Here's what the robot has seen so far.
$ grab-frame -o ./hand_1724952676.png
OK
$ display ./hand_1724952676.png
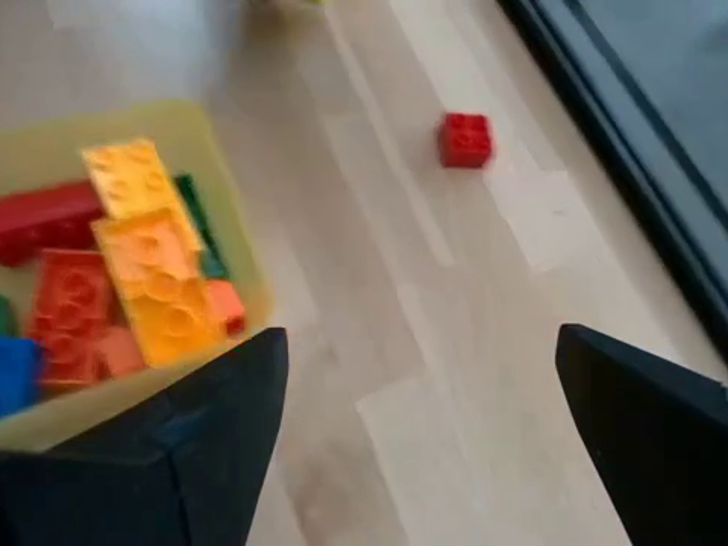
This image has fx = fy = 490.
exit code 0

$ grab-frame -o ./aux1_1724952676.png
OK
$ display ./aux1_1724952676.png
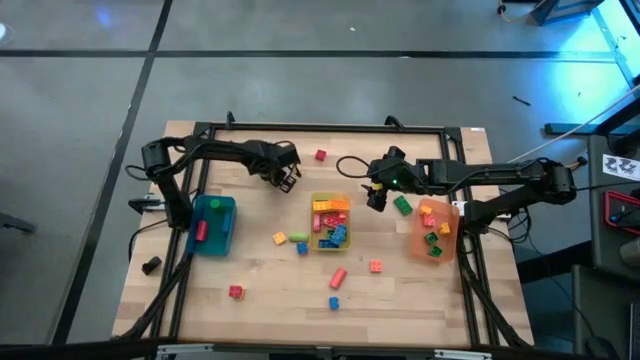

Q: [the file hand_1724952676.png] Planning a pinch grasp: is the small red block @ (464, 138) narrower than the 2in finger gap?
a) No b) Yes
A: b)
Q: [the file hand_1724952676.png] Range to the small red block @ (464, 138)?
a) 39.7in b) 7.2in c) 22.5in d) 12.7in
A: d)
